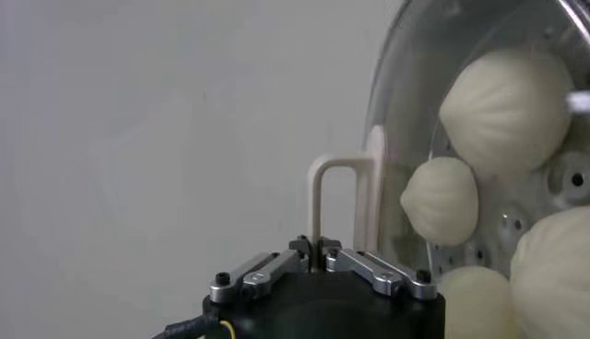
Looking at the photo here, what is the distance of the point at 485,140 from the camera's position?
0.660 ft

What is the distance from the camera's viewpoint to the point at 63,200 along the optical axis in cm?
54.9

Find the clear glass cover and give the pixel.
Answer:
(406, 84)

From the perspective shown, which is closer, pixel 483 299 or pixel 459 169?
pixel 483 299

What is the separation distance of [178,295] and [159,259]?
0.255ft

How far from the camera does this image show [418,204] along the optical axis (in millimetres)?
262

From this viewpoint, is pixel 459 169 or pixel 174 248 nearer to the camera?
pixel 459 169

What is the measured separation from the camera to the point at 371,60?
20.61 inches

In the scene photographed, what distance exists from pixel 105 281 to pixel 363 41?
64.3cm

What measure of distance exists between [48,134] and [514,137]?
0.673 meters

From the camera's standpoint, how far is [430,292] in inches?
6.01

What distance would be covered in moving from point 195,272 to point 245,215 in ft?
0.479

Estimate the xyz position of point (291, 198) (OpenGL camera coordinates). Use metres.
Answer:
(-0.006, -0.043, -0.553)

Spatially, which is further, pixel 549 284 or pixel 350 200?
pixel 350 200

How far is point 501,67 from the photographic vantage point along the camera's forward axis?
197 mm

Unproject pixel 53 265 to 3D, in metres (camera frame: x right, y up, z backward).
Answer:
(-0.452, -0.171, -0.564)

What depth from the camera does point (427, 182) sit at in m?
0.265

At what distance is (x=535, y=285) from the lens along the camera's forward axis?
0.432ft
